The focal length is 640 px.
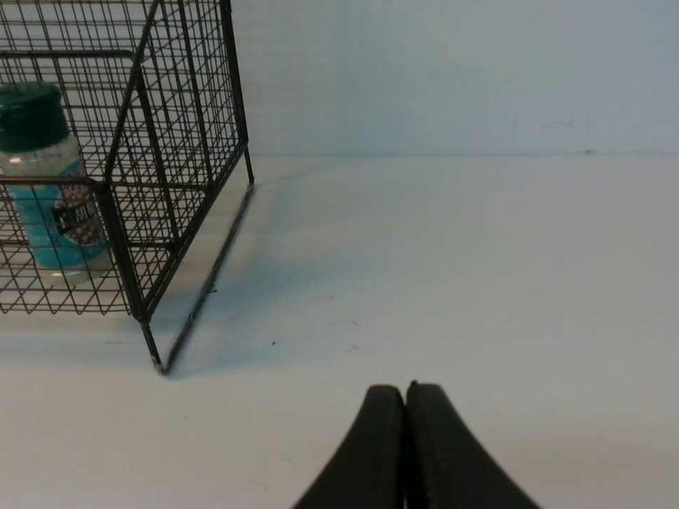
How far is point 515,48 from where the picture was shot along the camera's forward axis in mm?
524

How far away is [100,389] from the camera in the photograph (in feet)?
1.19

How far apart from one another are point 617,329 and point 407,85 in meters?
0.29

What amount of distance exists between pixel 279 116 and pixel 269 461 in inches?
14.18

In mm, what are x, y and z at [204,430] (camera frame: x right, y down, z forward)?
(-68, 89, 329)

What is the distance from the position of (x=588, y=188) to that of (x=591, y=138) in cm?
6.8

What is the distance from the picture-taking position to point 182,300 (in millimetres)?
426

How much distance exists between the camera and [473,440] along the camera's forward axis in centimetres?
9.2

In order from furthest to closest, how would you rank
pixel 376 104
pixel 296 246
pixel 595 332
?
pixel 376 104
pixel 296 246
pixel 595 332

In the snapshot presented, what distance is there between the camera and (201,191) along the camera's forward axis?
45.8 cm

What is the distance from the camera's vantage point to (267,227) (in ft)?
1.65

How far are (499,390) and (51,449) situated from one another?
22.8 centimetres

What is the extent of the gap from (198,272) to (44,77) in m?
0.25

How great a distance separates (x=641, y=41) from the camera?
19.93 inches

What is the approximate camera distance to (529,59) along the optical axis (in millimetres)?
527

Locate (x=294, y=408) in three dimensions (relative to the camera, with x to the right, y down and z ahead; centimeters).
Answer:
(-2.3, 8.1, 33.7)

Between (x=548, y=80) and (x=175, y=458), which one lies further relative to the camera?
(x=548, y=80)

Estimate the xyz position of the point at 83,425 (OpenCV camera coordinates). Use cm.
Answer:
(-13.1, 8.8, 34.0)

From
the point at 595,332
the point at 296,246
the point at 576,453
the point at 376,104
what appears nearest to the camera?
the point at 576,453

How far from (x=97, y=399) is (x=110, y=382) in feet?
0.04

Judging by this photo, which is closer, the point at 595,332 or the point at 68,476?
the point at 68,476

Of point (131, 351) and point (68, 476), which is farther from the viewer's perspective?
point (131, 351)

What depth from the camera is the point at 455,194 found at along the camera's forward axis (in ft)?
1.73
